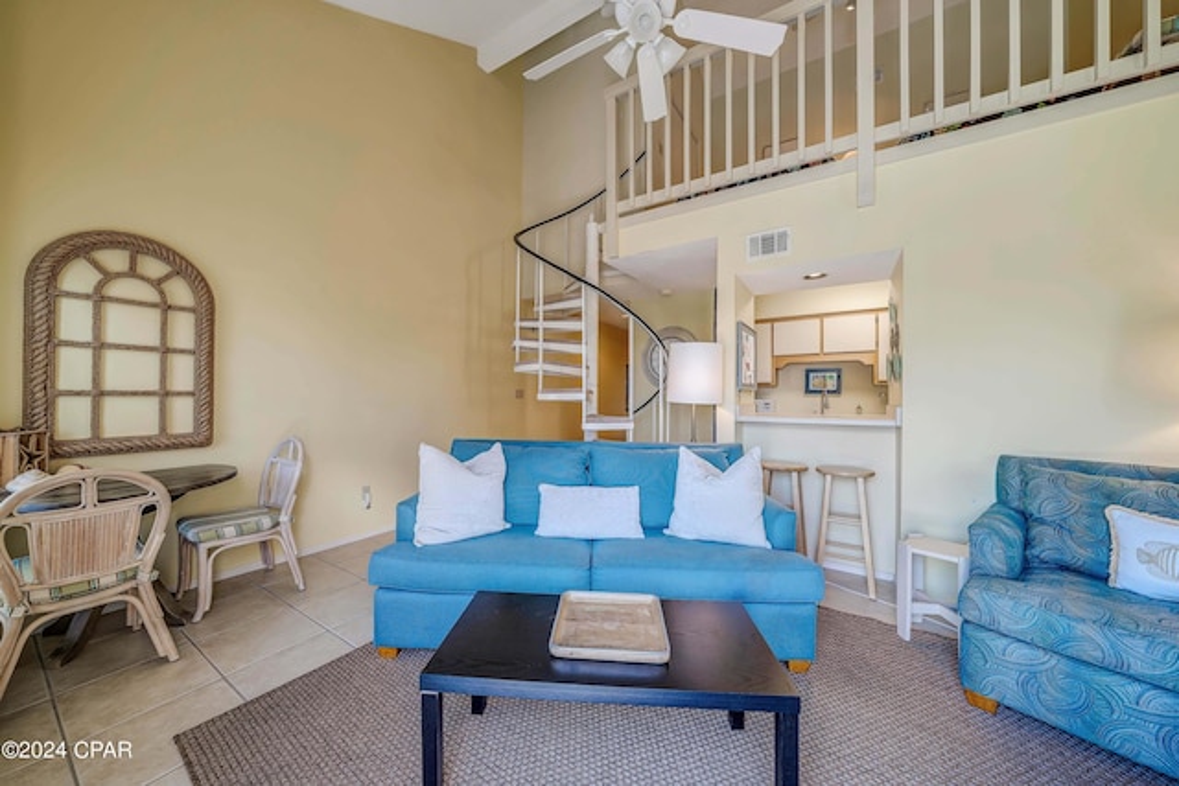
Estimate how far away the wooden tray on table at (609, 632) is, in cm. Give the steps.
Opposite edges: (550, 632), (669, 638)
True span: about 36.9 cm
Apparent span = sqrt((669 - 550)^2 + (638 - 632)^2) = 119 px
Focal length: about 460 px
Distance = focal length * true span / apparent span = 460 * 36.9 / 119 = 142.6 cm
